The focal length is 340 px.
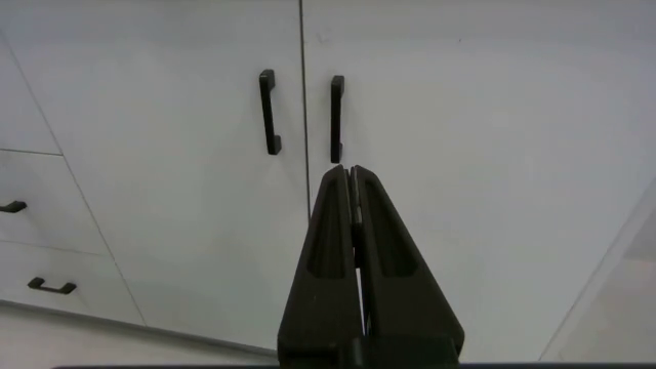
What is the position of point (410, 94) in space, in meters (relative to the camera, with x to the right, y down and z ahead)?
(0.086, -0.100, 0.354)

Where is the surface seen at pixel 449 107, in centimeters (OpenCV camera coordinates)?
(12.7, -8.7, 35.3)

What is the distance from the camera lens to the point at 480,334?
0.54 meters

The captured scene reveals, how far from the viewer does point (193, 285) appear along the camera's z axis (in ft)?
2.01

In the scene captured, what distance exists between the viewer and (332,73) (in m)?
0.36

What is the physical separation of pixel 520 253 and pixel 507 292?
7.5 centimetres

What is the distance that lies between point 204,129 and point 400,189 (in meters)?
0.26

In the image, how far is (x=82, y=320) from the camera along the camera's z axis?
0.84 meters

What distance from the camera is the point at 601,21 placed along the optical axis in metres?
0.29

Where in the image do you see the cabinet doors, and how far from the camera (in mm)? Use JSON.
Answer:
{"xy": [462, 154], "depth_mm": 379}

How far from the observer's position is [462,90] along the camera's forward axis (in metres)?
0.34

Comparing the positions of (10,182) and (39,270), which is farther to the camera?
(39,270)

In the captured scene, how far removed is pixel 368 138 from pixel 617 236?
319 millimetres

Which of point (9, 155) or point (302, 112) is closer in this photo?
point (302, 112)

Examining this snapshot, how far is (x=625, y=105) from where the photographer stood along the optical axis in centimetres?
32.2

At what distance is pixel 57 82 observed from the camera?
0.43m

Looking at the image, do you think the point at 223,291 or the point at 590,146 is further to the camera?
the point at 223,291

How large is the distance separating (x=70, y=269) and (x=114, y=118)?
0.42m
